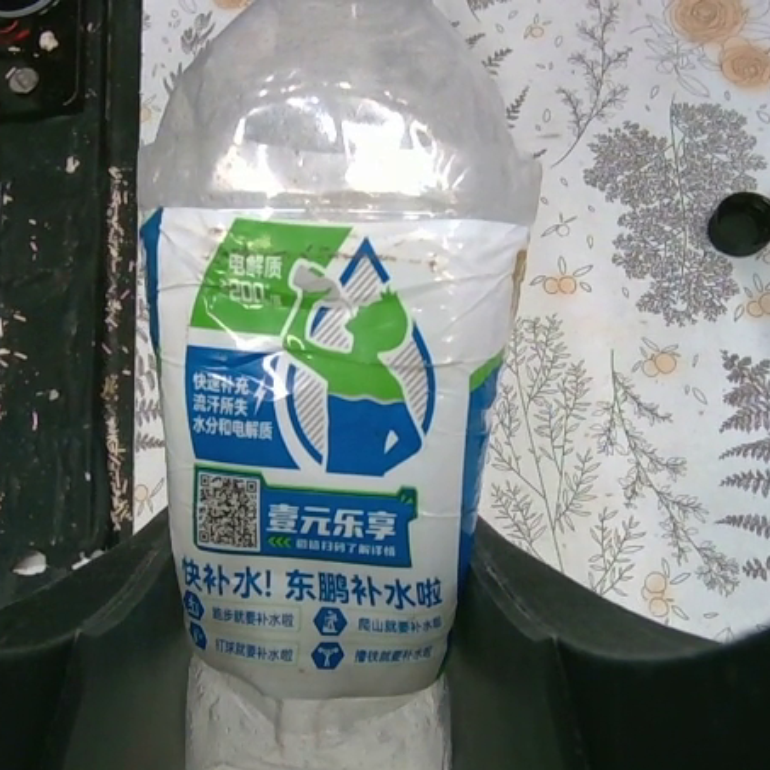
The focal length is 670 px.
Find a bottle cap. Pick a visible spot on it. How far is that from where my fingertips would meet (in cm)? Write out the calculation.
Where the fingertips would meet: pixel (322, 501), depth ≈ 14.9 cm
Bottle cap: pixel (745, 221), depth ≈ 32.9 cm
Forward = object depth - fingertip depth = 32.9 - 14.9 = 18.0 cm
Right of the fingertips ≈ 20.9 cm
Down from the fingertips ≈ -11.5 cm
Distance = √(forward² + right² + down²) = √(18.0² + 20.9² + (-11.5)²) = 29.9 cm
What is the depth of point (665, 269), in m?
0.335
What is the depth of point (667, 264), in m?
0.336
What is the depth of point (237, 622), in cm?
9.8
